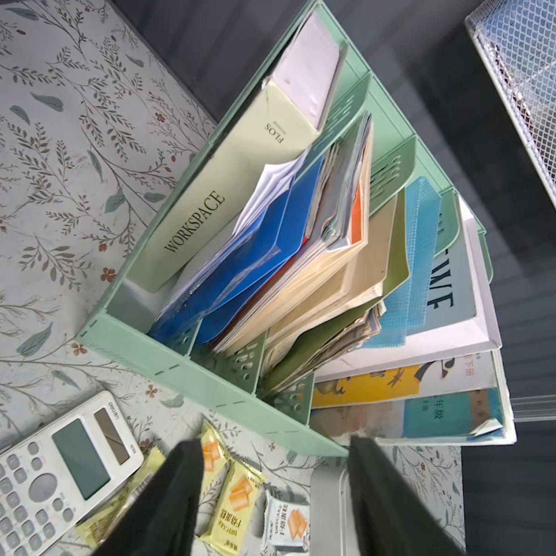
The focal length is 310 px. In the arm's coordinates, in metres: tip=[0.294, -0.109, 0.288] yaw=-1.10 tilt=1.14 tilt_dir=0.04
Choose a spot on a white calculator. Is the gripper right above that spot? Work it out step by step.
White calculator: at (23, 496)
Where the gripper would land: (66, 458)
Error right in the picture ≈ -0.023 m
Error up in the picture ≈ -0.024 m
Picture right, in the arm's axes = (cos(yaw), sin(yaw)) = (cos(-1.10), sin(-1.10)) = (0.454, -0.891)
Picture up, in the arm's axes = (-sin(yaw), cos(yaw)) = (0.891, 0.454)
Move = error right × picture right + error up × picture up = -0.023 × (0.454, -0.891) + (-0.024) × (0.891, 0.454) = (-0.032, 0.010) m
Target = tip + move = (0.294, -0.109) + (-0.032, 0.010) = (0.262, -0.099) m
Distance to move = √((-0.032)² + 0.010²) = 0.034 m
Lined up (within 0.02 m)? 0.034 ≥ 0.02, so no
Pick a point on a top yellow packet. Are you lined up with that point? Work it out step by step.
Top yellow packet: at (224, 535)
Where the gripper would land: (66, 458)
Error right in the picture ≈ 0.163 m
Error up in the picture ≈ -0.066 m
Picture right, in the arm's axes = (cos(yaw), sin(yaw)) = (cos(-1.10), sin(-1.10)) = (0.454, -0.891)
Picture up, in the arm's axes = (-sin(yaw), cos(yaw)) = (0.891, 0.454)
Move = error right × picture right + error up × picture up = 0.163 × (0.454, -0.891) + (-0.066) × (0.891, 0.454) = (0.015, -0.175) m
Target = tip + move = (0.294, -0.109) + (0.015, -0.175) = (0.309, -0.284) m
Distance to move = √(0.015² + (-0.175)²) = 0.176 m
Lined up (within 0.02 m)? 0.176 ≥ 0.02, so no
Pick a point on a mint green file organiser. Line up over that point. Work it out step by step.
Mint green file organiser: at (217, 381)
Where the gripper would land: (66, 458)
Error right in the picture ≈ 0.096 m
Error up in the picture ≈ 0.061 m
Picture right, in the arm's axes = (cos(yaw), sin(yaw)) = (cos(-1.10), sin(-1.10)) = (0.454, -0.891)
Picture up, in the arm's axes = (-sin(yaw), cos(yaw)) = (0.891, 0.454)
Move = error right × picture right + error up × picture up = 0.096 × (0.454, -0.891) + 0.061 × (0.891, 0.454) = (0.098, -0.058) m
Target = tip + move = (0.294, -0.109) + (0.098, -0.058) = (0.392, -0.167) m
Distance to move = √(0.098² + (-0.058)²) = 0.114 m
Lined up already (within 0.02 m)? 0.114 ≥ 0.02, so no
